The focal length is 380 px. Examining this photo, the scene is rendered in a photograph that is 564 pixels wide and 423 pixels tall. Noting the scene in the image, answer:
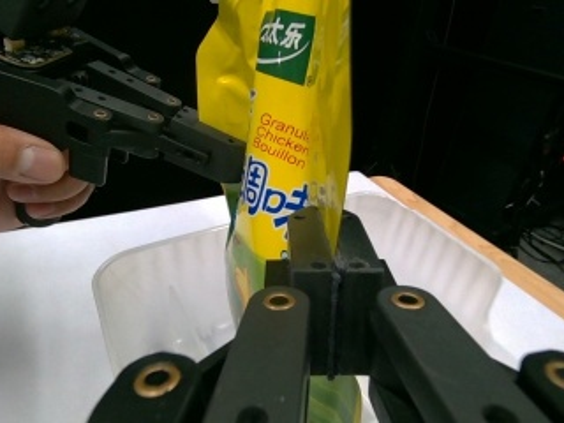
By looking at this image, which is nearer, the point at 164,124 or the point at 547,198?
the point at 164,124

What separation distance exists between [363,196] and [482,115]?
1.31 meters

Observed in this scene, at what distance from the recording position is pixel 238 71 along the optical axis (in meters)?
0.17

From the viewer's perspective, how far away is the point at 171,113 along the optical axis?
187 mm

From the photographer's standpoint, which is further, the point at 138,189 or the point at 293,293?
the point at 138,189

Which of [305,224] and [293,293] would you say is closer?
[293,293]

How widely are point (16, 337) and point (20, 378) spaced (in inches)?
1.45

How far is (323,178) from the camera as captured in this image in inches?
3.76

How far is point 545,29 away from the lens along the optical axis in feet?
4.43

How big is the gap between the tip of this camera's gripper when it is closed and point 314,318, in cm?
3.7

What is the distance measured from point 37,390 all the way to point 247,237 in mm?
216

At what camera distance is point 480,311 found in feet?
0.87

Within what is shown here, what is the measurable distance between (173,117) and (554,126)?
1865 millimetres

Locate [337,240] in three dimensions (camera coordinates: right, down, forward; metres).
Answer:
(0.013, 0.007, 0.089)

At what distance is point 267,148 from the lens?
0.381ft

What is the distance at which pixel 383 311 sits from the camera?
68mm

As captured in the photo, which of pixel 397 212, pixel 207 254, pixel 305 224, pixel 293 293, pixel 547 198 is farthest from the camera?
pixel 547 198

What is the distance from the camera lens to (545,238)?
5.454 feet

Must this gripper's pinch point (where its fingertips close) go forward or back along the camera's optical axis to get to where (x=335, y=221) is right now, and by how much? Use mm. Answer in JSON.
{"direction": "back", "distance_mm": 21}

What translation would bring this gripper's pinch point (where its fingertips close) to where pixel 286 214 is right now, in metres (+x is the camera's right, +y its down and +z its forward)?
(-0.009, -0.006, 0.010)

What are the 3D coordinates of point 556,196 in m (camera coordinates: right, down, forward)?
(1.229, -0.067, 1.685)

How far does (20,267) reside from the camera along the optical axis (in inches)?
13.46

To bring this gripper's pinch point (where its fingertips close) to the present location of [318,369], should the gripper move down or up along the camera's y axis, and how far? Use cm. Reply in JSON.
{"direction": "down", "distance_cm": 2.7}

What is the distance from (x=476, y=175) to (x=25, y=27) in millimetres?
1605

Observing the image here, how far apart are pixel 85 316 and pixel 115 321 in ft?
0.36

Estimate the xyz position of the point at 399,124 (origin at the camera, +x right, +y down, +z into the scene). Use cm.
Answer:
(42.9, -32.0, 139.4)

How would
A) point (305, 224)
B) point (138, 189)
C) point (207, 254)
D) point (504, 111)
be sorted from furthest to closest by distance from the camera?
point (504, 111) → point (138, 189) → point (207, 254) → point (305, 224)
